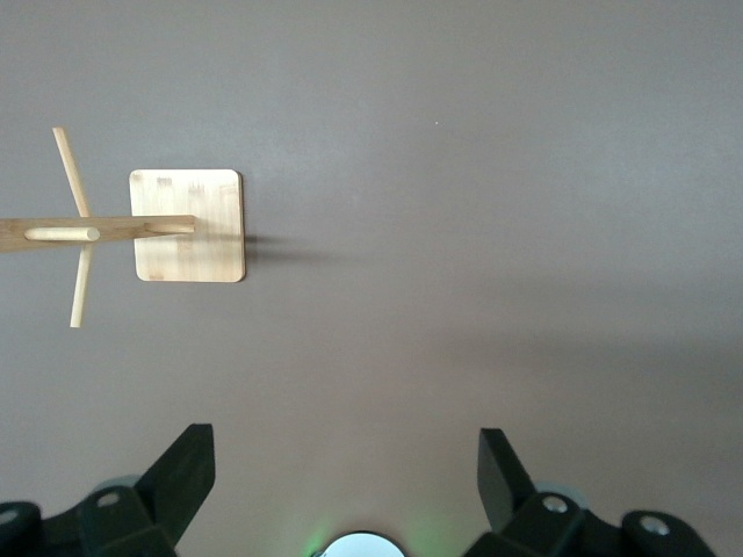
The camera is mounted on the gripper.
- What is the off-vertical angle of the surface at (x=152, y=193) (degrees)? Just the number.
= 89
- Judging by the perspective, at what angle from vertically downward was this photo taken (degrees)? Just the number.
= 9
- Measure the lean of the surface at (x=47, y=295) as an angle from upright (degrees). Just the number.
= 90
